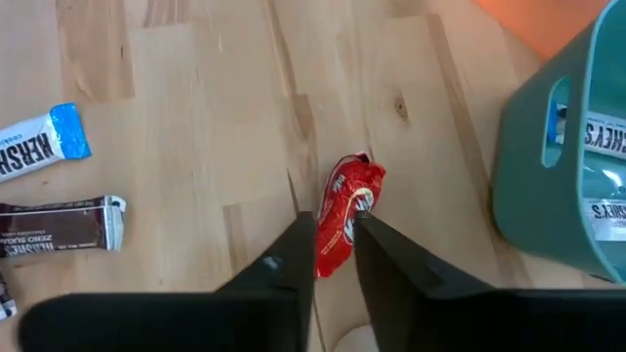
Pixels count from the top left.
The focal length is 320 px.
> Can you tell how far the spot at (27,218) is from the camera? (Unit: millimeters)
Around 173 mm.
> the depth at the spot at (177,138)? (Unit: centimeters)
It's roughly 20.0 cm from the lens.
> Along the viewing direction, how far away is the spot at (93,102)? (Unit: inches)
Depth: 7.8 in.
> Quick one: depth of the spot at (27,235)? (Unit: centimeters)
The camera is 17.3 cm from the spot at (27,235).
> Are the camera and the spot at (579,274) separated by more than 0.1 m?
yes
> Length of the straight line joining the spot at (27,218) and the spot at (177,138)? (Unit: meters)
My estimate is 0.090 m.
